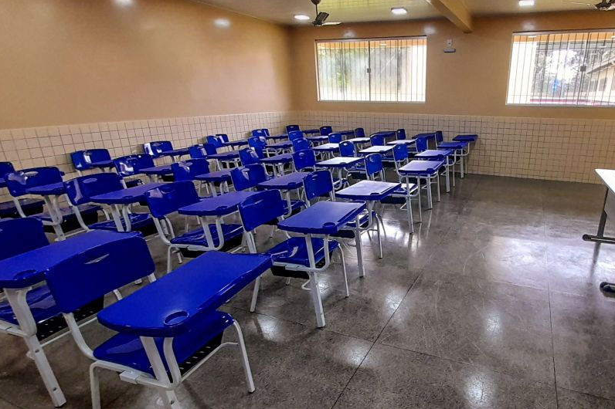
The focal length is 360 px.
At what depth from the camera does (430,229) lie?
4246 millimetres

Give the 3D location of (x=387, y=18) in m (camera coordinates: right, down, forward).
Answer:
(1.58, -3.68, 7.07)

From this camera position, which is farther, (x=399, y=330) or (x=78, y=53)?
(x=78, y=53)

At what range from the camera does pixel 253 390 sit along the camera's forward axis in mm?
1968

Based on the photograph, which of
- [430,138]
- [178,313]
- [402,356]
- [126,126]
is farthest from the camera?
[430,138]

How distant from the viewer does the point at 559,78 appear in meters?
6.34

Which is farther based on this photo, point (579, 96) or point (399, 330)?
point (579, 96)

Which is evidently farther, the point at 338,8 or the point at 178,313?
the point at 338,8

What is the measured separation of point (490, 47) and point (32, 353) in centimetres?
772

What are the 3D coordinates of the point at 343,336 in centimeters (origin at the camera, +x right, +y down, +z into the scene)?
(24, 88, 241)

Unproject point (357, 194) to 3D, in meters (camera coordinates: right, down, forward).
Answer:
(0.43, -0.09, 3.09)

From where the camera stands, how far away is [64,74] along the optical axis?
15.3 ft

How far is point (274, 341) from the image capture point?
7.86 feet

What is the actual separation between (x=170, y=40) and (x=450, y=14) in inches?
171

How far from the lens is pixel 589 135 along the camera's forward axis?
6190 mm

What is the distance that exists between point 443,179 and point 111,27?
19.7ft

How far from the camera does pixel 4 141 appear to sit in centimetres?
426

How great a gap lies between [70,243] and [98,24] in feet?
13.9

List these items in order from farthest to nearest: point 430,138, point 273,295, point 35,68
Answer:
1. point 430,138
2. point 35,68
3. point 273,295

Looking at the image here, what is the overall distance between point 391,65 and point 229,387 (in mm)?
7371

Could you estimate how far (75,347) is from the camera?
2.42m

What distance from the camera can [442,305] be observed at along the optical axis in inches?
107

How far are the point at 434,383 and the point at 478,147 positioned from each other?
6.20m
